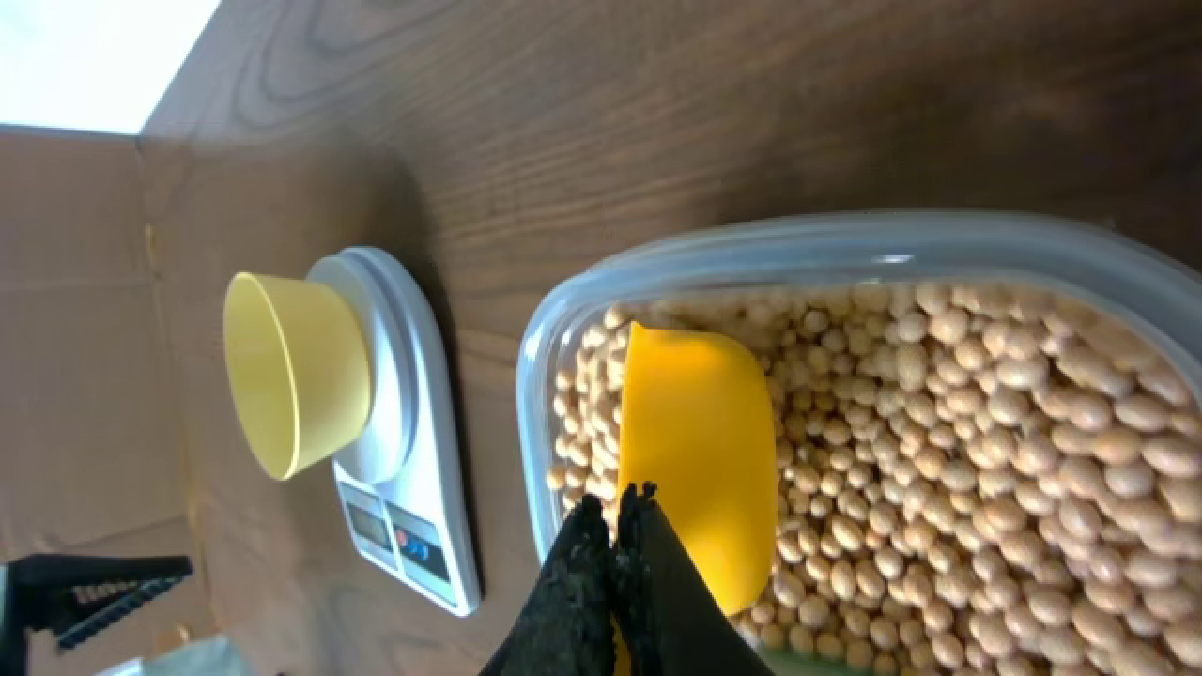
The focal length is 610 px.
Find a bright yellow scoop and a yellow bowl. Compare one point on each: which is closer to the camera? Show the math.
Bright yellow scoop: pixel (699, 444), depth: about 11.5 cm
Yellow bowl: pixel (293, 337), depth: about 30.9 cm
Depths: 11.5 < 30.9
Answer: bright yellow scoop
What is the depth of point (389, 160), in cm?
37.2
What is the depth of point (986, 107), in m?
0.152
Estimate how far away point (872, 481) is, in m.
0.141
